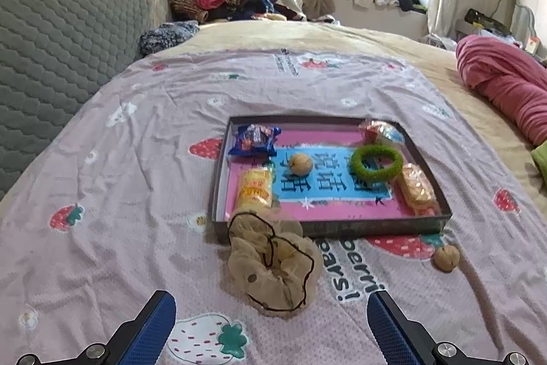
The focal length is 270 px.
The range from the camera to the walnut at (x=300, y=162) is 14 in.
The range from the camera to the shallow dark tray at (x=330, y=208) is 13 in.
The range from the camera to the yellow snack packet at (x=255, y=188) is 13 in.
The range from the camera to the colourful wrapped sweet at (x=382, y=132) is 15 in.
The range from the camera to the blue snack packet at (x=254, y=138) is 16 in.
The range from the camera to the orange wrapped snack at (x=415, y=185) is 13 in.
